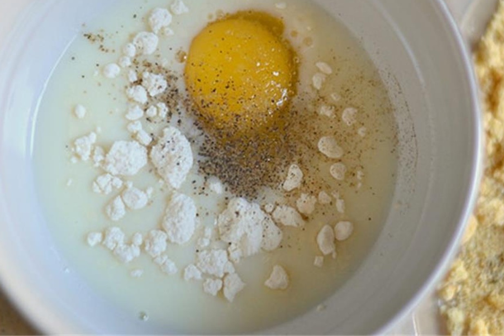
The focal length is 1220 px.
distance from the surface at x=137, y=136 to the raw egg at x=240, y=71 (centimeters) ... 4
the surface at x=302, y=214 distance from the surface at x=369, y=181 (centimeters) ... 2
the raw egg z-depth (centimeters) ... 39
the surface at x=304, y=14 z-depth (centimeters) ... 39
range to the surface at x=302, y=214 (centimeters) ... 38
